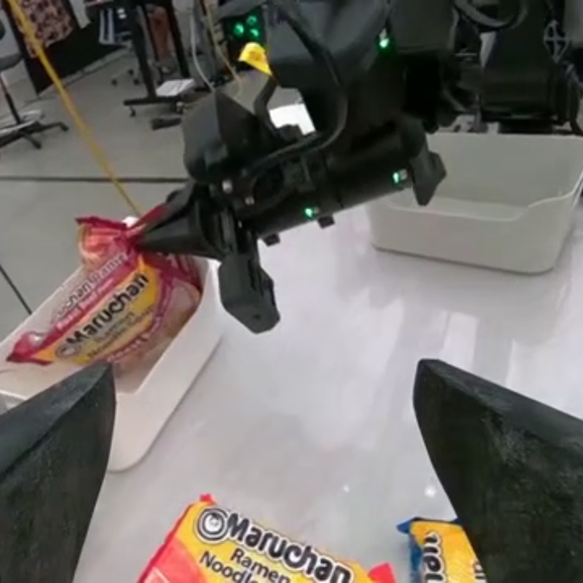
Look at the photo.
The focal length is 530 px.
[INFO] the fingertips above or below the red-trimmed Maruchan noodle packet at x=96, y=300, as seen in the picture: below
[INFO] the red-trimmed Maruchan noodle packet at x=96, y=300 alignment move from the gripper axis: left: 11.4 cm, down: 9.6 cm
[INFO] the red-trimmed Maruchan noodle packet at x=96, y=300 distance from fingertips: 34.4 cm
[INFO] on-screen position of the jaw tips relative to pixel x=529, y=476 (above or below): above
